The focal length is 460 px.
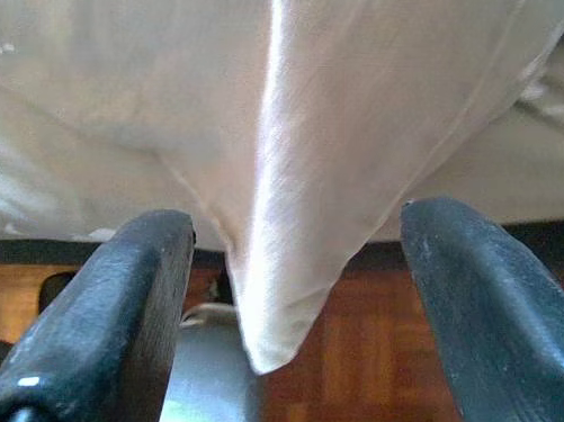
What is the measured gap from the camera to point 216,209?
0.690ft

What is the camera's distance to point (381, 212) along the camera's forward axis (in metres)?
0.165

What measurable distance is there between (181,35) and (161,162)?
89 mm

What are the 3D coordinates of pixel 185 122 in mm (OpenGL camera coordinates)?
(-40, 36, -183)

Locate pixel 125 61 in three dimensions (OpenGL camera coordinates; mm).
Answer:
(-58, 55, -164)

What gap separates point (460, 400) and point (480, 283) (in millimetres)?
25

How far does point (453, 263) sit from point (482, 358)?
0.016 metres

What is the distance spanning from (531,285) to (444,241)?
0.064ft

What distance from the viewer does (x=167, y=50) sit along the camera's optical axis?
153 millimetres

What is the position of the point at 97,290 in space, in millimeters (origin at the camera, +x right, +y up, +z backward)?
(-26, -11, -64)

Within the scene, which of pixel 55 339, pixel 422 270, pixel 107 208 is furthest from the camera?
pixel 107 208

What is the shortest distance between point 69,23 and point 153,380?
0.454 feet

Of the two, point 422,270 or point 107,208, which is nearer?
point 422,270

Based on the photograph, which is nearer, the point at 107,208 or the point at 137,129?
the point at 137,129

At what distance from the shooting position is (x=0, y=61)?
0.598ft

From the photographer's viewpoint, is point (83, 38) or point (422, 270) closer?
point (422, 270)

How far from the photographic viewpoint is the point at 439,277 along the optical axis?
0.275ft

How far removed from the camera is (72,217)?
280mm

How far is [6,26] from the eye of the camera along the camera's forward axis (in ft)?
0.558

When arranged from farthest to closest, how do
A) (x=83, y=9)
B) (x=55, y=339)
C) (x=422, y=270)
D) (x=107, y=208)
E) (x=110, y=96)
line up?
1. (x=107, y=208)
2. (x=110, y=96)
3. (x=83, y=9)
4. (x=422, y=270)
5. (x=55, y=339)

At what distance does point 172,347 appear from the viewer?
8.6 centimetres

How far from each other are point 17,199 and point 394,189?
0.823ft

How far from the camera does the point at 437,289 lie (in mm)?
86
